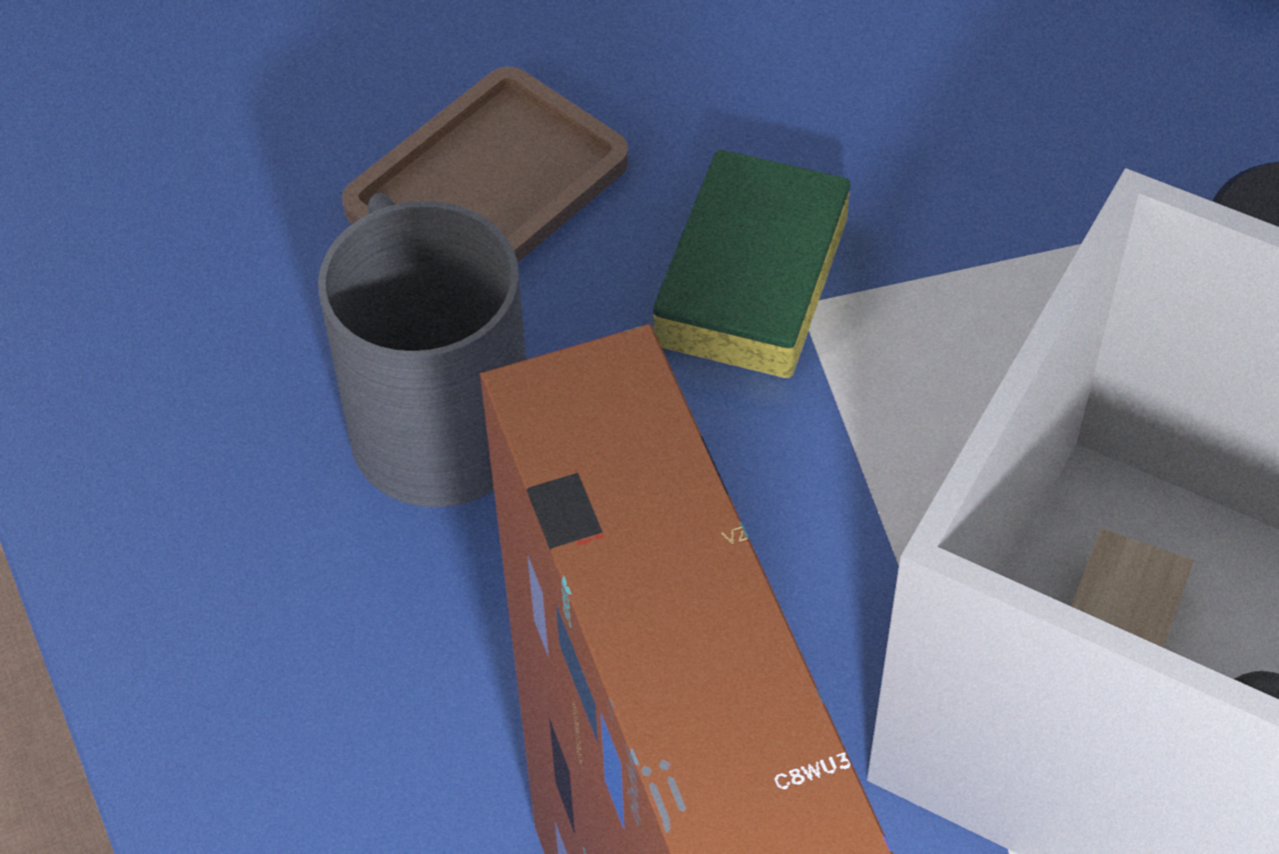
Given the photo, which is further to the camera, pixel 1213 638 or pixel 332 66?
pixel 332 66

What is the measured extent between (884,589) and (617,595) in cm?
37.1

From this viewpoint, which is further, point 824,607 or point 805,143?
point 805,143

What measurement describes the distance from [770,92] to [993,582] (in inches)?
16.87

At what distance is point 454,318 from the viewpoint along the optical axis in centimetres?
101.0

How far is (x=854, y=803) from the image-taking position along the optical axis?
0.576 meters

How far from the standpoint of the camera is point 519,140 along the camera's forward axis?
111.2 centimetres

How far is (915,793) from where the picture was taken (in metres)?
0.900

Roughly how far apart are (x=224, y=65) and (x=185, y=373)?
19.4cm

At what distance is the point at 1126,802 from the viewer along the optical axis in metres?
0.821

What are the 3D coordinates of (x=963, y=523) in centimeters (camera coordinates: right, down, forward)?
(11.5, 3.4, 80.8)

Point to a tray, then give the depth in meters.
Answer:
(501, 159), 1.105 meters

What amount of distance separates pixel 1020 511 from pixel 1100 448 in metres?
0.086

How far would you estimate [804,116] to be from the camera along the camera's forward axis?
3.684 ft

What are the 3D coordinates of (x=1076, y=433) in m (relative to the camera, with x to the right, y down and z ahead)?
(0.190, 0.003, 0.990)

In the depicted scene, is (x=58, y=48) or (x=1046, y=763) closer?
(x=1046, y=763)

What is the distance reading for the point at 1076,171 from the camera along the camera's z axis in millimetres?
1100

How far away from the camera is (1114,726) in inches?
30.97
